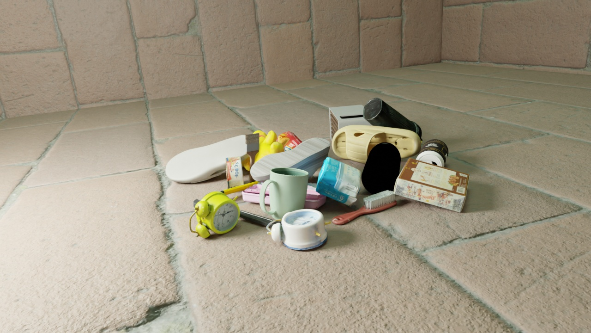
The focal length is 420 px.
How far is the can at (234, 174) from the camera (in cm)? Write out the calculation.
Edge pixels: (233, 157), (235, 186)
Physical size across the view ≈ 7.7 cm
Size in pixels = √((235 − 233)² + (186 − 157)²) = 29 px
Distance from the camera = focal length × physical size ÷ size in pixels = 420 × 7.7 ÷ 29 = 111.5 cm
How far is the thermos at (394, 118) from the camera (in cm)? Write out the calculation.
Edge pixels: (366, 102), (421, 139)
Physical size across the view ≈ 19.6 cm
Size in pixels = √((421 − 366)² + (139 − 102)²) = 66 px
Distance from the camera = focal length × physical size ÷ size in pixels = 420 × 19.6 ÷ 66 = 124.7 cm
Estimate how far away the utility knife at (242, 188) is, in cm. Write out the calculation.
Edge pixels: (221, 192), (258, 182)
Physical size across the view ≈ 9.8 cm
Size in pixels = √((258 − 221)² + (192 − 182)²) = 38 px
Distance from the camera = focal length × physical size ÷ size in pixels = 420 × 9.8 ÷ 38 = 108.3 cm
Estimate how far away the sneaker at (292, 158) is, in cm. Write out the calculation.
Edge pixels: (251, 175), (330, 144)
Physical size across the view ≈ 21.8 cm
Size in pixels = √((330 − 251)² + (175 − 144)²) = 85 px
Distance from the camera = focal length × physical size ÷ size in pixels = 420 × 21.8 ÷ 85 = 107.7 cm
